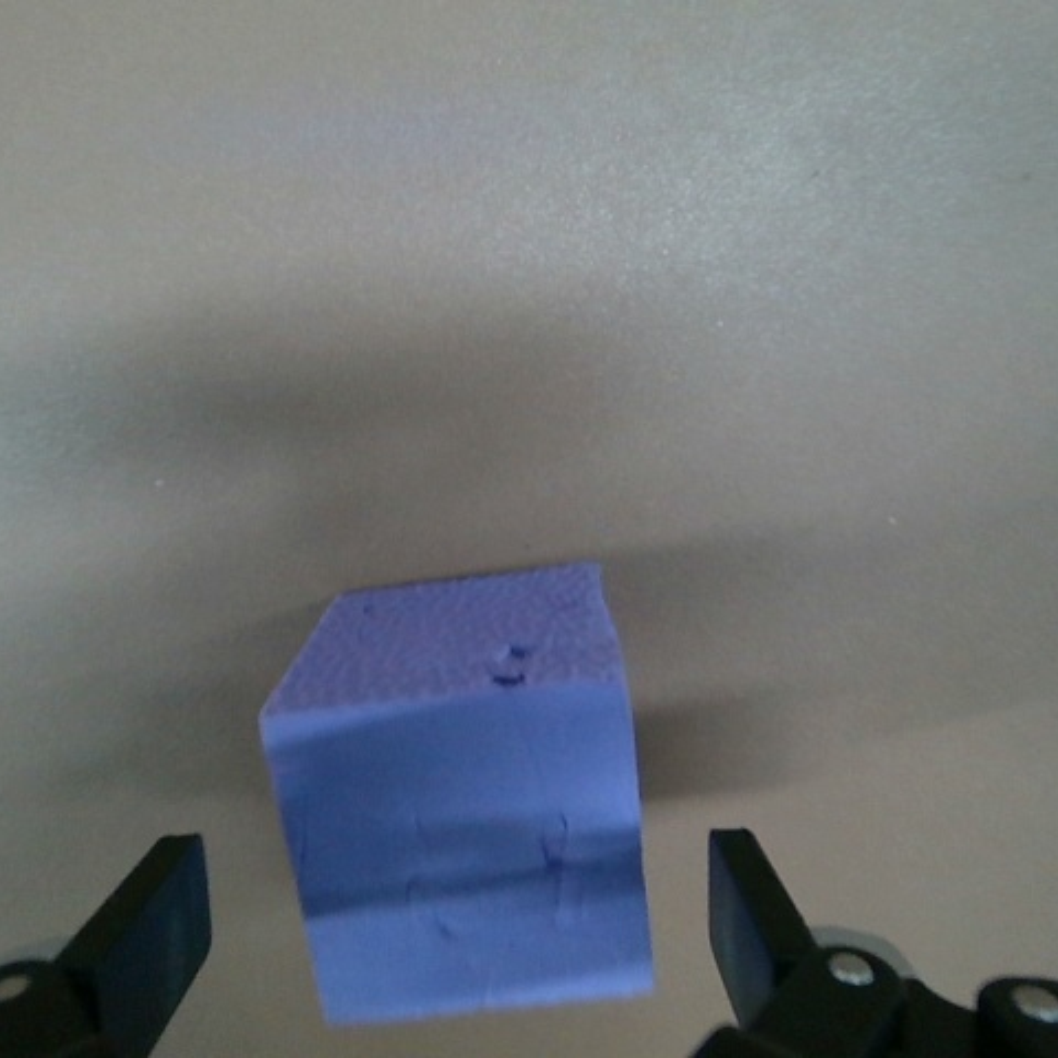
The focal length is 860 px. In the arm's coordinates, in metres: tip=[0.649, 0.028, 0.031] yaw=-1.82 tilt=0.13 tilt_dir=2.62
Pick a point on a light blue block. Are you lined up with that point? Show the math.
Light blue block: at (450, 728)
Where the gripper would land: (460, 842)
Gap right in the image ≈ 0.002 m
Gap up in the image ≈ 0.034 m
Image right, in the arm's axes = (cos(yaw), sin(yaw)) = (cos(-1.82), sin(-1.82)) = (-0.247, -0.969)
Image up, in the arm's axes = (-sin(yaw), cos(yaw)) = (0.969, -0.247)
Move = gap right × image right + gap up × image up = 0.002 × (-0.247, -0.969) + 0.034 × (0.969, -0.247) = (0.032, -0.010) m
Target = tip + move = (0.649, 0.028) + (0.032, -0.010) = (0.681, 0.018) m
Length of the move = √(0.032² + (-0.010)²) = 0.034 m
Lined up (within 0.02 m)? 0.034 ≥ 0.02, so no
